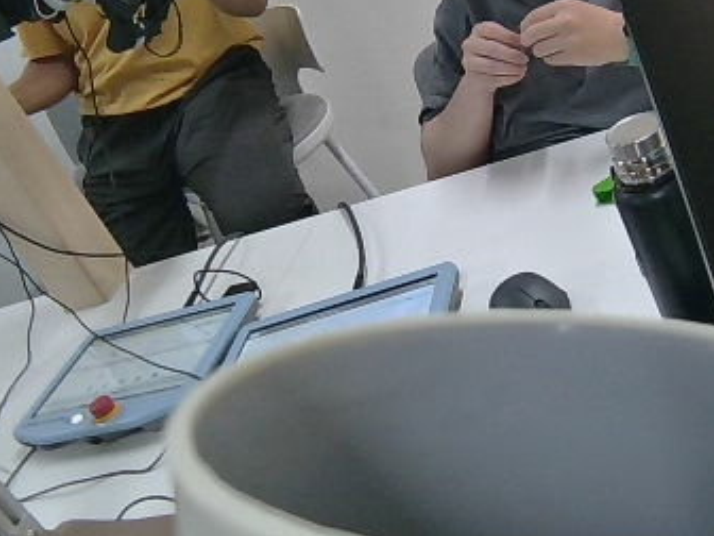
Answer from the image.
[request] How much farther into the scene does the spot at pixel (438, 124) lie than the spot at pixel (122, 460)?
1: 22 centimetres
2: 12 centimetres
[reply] 1
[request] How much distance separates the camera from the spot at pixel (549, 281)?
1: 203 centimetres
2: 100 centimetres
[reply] 2
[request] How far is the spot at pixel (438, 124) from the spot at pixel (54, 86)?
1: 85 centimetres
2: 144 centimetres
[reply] 1
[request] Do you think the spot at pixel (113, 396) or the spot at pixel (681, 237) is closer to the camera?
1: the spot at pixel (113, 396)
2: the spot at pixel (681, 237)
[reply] 2
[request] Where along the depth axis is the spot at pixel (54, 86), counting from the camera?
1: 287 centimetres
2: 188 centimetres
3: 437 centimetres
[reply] 2
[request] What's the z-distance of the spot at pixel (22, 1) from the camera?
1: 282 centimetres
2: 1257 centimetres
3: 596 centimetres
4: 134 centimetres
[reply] 4
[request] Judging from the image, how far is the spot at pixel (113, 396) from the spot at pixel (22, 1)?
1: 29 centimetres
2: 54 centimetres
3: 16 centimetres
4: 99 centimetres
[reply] 2
